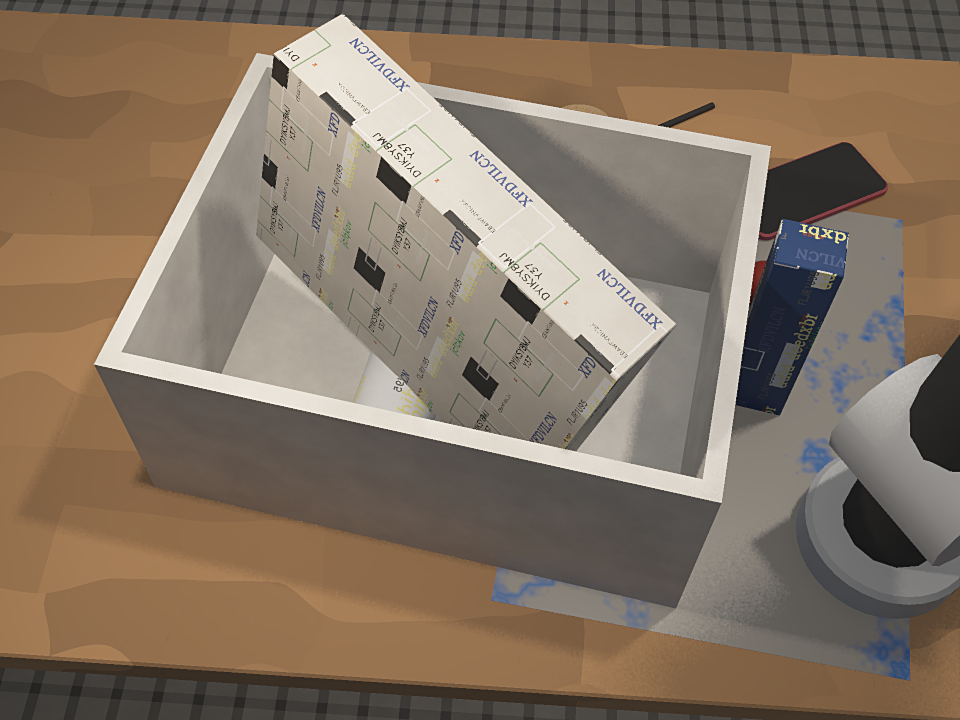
Depth reading at pixel (555, 6)?
About 239.7 cm.
How much farther than the box at (441, 250) is the phone at (818, 187) from the camera?
About 33.7 cm.
Please report the distance between the lens and pixel (342, 630).
About 79.3 cm.
I want to know how far pixel (555, 6) is from the phone at (818, 187).
About 150.9 cm.
Please report the distance between the lens and pixel (419, 366).
About 79.8 cm.
Please report the distance between the lens and pixel (425, 301).
About 73.5 cm.
If I drew a straight line from pixel (674, 549) to the box at (441, 250), how long would it be?
About 24.6 cm.
